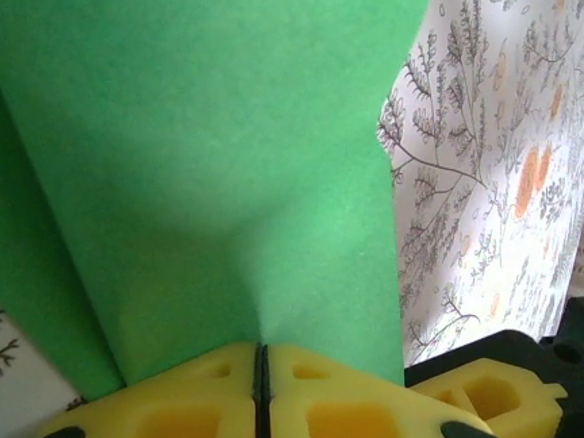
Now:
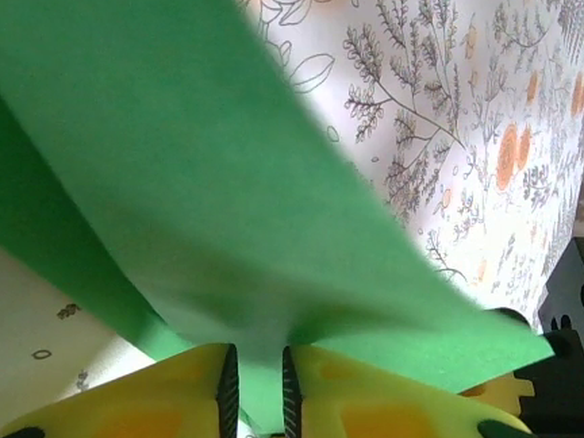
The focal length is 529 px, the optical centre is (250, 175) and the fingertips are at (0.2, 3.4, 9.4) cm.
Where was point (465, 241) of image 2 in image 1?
[481, 281]
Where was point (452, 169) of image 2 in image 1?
[472, 213]
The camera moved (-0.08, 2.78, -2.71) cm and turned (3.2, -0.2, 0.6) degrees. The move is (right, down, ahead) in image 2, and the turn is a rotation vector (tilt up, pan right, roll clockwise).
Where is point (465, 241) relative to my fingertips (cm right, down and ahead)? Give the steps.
Match in image 1: (481, 281)
Lens distortion: small
With the camera's turn undone = (481, 281) rotated by (-3.2, 0.2, -0.6) degrees = (487, 310)
Shift in y = 310 - 241 = 69 px
Pixels from centre = 310 - 175 = 135 px
Depth = (focal length * move down - pixels from centre * move ahead) / shift = (529 * 2.78 - 135 * (-2.71)) / 69 = (1470.62 - (-365.85)) / 69 = 1836.47 / 69 = 26.6 cm
Right of the camera = (x - centre x) * depth / focal length = (465 - 250) * 26.6 / 529 = 10.8 cm
Down from the camera = (y - centre y) * depth / focal length = (241 - 175) * 26.6 / 529 = 3.3 cm
From the fingertips = (right, down, depth) - fingertips = (10.8, 3.3, 26.6) - (0.2, 3.4, 9.4) = (10.6, -0.1, 17.2) cm
Between the fingers? no
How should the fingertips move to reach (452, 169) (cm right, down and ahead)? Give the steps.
Match in image 1: (472, 213)
Lens distortion: small
With the camera's turn undone = (472, 213) rotated by (-3.2, 0.2, -0.6) degrees = (476, 241)
Shift in y = 241 - 169 = 72 px
Pixels from centre = 241 - 175 = 66 px
Depth = (focal length * move down - pixels from centre * move ahead) / shift = (529 * 2.78 - 66 * (-2.71)) / 72 = (1470.62 - (-178.86)) / 72 = 1649.48 / 72 = 22.9 cm
Right of the camera = (x - centre x) * depth / focal length = (452 - 250) * 22.9 / 529 = 8.7 cm
Down from the camera = (y - centre y) * depth / focal length = (169 - 175) * 22.9 / 529 = -0.3 cm
From the fingertips = (right, down, depth) - fingertips = (8.7, -0.3, 22.9) - (0.2, 3.4, 9.4) = (8.5, -3.7, 13.5) cm
Between the fingers? no
